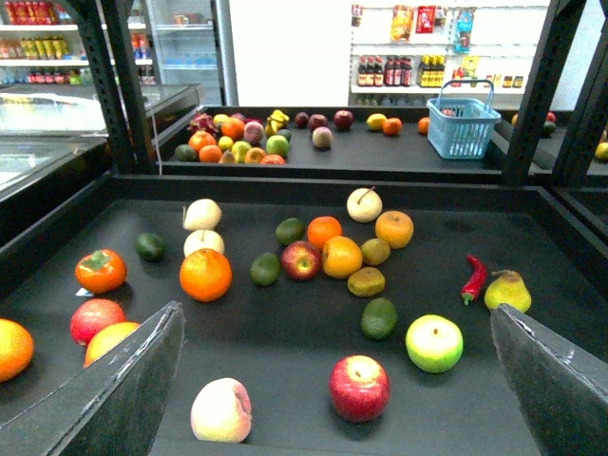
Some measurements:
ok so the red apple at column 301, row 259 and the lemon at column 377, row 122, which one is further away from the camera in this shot lemon
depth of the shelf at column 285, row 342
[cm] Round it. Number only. 63
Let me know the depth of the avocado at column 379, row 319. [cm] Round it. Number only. 62
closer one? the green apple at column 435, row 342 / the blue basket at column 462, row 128 green apple
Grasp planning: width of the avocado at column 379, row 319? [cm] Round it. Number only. 6
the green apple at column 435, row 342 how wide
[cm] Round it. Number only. 8
